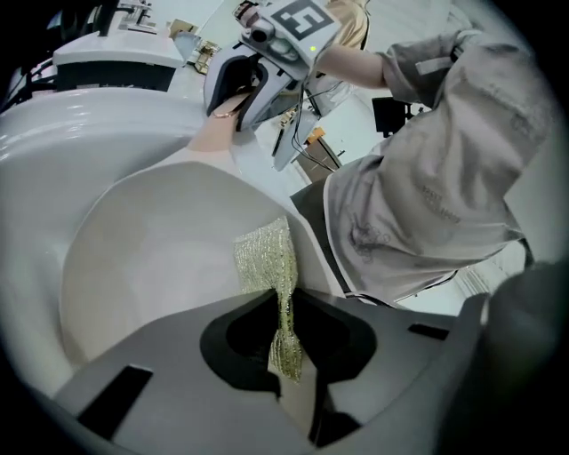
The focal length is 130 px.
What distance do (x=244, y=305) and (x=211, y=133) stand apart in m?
0.160

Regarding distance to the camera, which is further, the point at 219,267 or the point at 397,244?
the point at 397,244

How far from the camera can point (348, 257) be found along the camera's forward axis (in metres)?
0.270

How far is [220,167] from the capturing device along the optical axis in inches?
4.37

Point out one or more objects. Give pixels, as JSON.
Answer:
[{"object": "glittery gold-green mesh scrubber", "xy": [268, 262]}]

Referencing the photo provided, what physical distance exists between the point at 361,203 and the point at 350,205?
0.079 ft

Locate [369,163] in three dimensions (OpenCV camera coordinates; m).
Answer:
(0.188, -0.135, 0.249)

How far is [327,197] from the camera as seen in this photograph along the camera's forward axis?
0.320 meters

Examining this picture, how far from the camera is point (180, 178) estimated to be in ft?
0.372

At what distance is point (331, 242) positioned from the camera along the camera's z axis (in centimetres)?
30.2

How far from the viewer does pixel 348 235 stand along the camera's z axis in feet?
0.892

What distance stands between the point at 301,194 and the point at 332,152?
2518 mm

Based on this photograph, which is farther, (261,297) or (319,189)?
(319,189)

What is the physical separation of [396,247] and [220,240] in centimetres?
30.0

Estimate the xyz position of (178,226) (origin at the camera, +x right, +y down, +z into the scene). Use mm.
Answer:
(-135, 0, 147)

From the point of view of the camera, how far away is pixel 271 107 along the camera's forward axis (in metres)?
0.141

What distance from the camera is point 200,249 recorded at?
16.1cm

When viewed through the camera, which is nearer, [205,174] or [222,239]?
[205,174]
